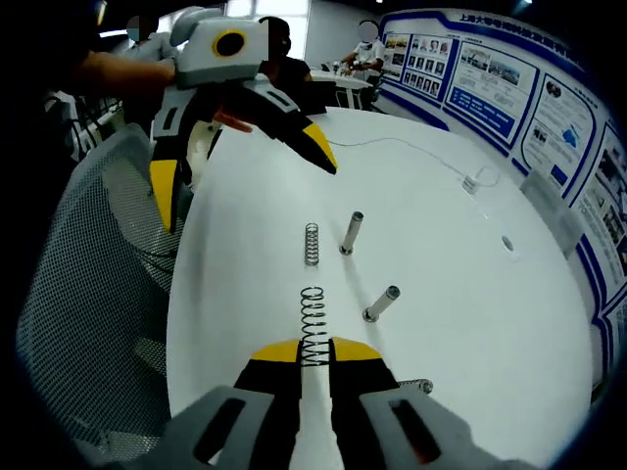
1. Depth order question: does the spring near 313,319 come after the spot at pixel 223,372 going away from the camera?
Yep.
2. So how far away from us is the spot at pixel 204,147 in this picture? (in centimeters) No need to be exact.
201 centimeters, roughly.
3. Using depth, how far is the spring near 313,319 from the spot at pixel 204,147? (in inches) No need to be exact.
Roughly 101 inches.
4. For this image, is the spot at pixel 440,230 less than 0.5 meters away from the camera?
Yep.
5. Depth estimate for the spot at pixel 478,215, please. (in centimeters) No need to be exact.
35 centimeters or so.
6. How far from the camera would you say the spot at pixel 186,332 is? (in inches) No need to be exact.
Estimated at 6 inches.
